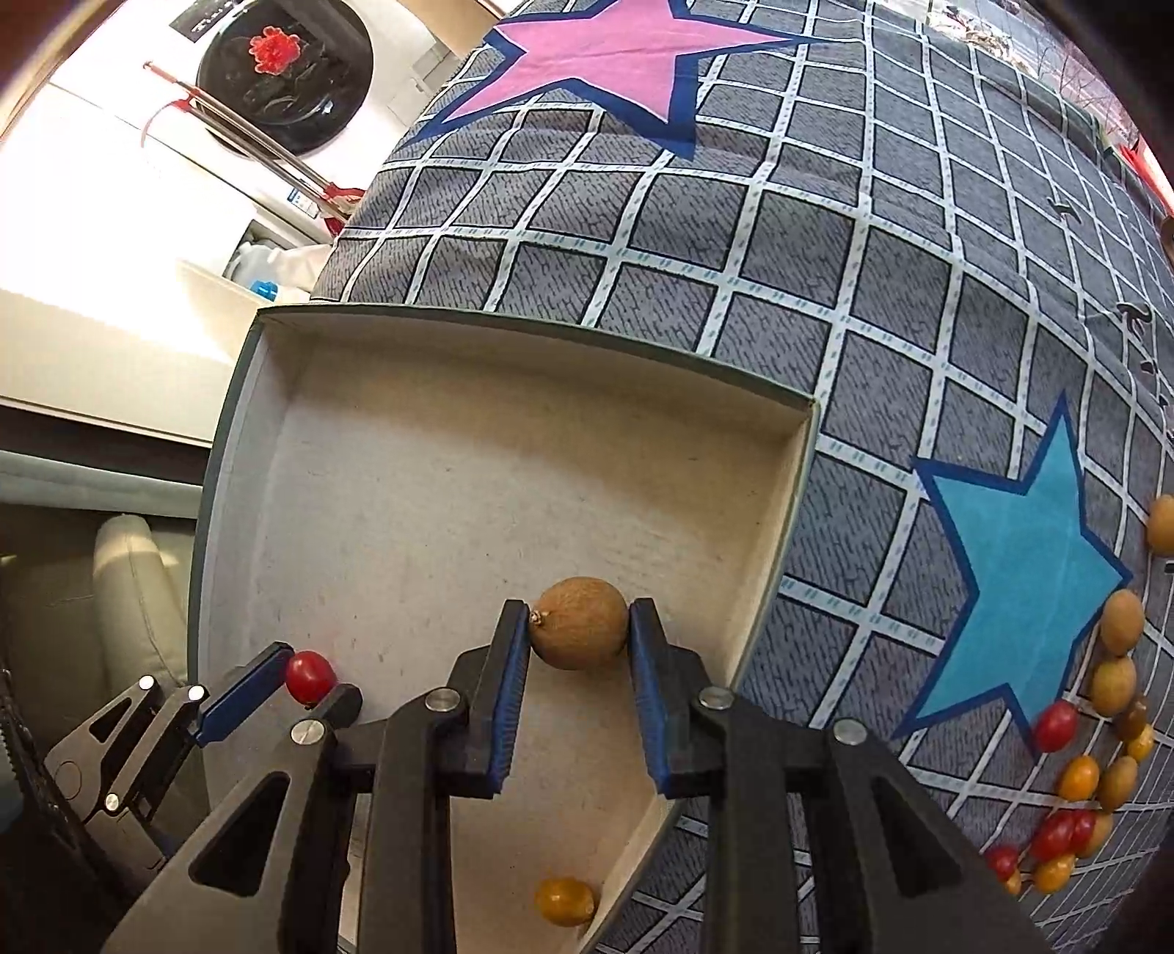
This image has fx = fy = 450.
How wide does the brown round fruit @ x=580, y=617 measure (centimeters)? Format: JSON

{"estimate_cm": 2.5}

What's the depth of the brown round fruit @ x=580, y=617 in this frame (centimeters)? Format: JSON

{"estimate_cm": 11.0}

